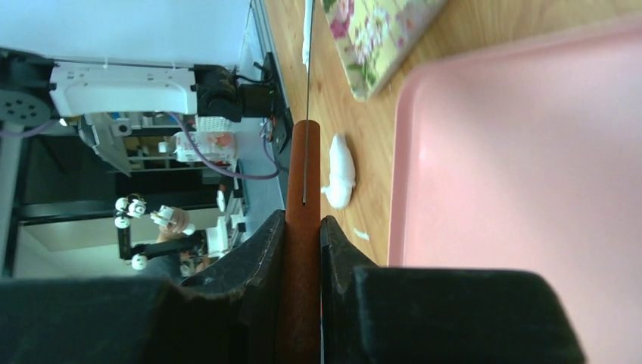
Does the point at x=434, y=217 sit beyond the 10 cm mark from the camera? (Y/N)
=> Y
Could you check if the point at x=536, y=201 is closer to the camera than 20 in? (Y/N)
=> Y
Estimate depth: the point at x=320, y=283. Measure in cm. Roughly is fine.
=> 11 cm
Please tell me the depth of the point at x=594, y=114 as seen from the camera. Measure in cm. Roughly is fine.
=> 15 cm
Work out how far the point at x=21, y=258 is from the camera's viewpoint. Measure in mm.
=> 3573 mm
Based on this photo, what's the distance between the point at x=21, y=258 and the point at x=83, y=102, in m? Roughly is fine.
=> 4.39 m
